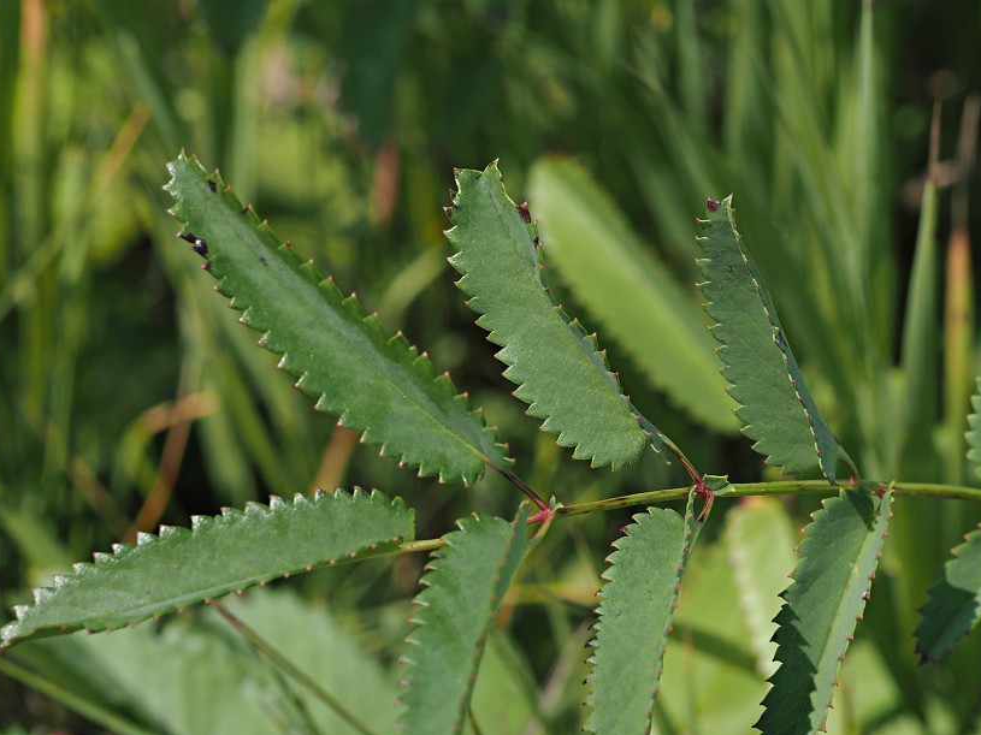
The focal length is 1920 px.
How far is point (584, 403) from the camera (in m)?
0.229
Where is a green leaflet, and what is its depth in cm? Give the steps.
Location: (214, 559)
Opposite edges: (0, 632), (407, 507)
Size in pixels = √((407 - 0)² + (632 - 507)²) = 426 px
Physical size ≈ 4.9 cm
Distance from the camera = focal length × physical size / size in pixels = 1920 × 4.9 / 426 = 22.1 cm
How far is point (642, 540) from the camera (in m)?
0.226
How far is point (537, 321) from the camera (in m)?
0.226
